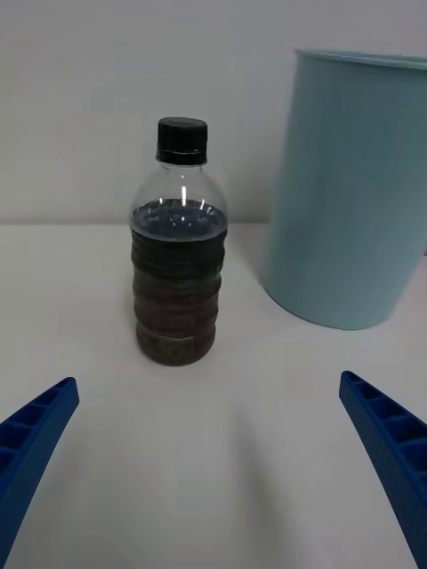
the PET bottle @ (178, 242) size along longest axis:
18.3 centimeters
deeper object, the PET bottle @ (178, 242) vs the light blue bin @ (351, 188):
The light blue bin
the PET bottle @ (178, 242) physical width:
6.3 centimeters
